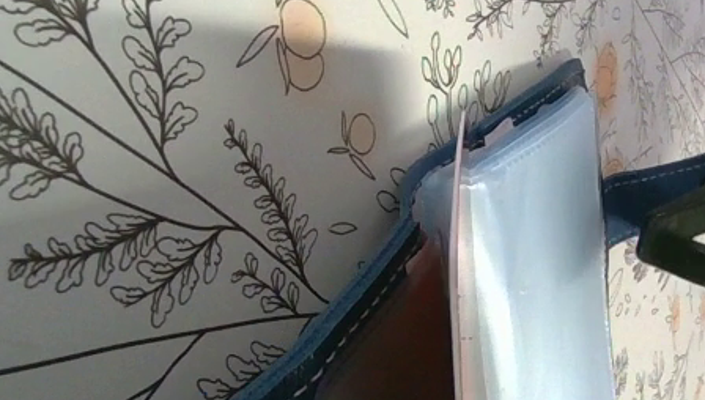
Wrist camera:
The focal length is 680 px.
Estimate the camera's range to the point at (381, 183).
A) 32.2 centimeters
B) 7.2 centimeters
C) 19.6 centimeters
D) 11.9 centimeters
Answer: D)
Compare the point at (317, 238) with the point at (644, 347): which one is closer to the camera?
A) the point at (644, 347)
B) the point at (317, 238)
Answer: B)
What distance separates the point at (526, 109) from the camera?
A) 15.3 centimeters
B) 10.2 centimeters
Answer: A)
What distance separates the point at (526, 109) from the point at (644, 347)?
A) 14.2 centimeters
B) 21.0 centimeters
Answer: A)
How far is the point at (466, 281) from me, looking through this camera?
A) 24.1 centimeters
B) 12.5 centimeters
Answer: B)
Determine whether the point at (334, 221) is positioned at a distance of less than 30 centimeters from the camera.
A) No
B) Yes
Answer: B)
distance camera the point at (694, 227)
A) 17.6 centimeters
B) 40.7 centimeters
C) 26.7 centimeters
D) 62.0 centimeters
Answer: A)
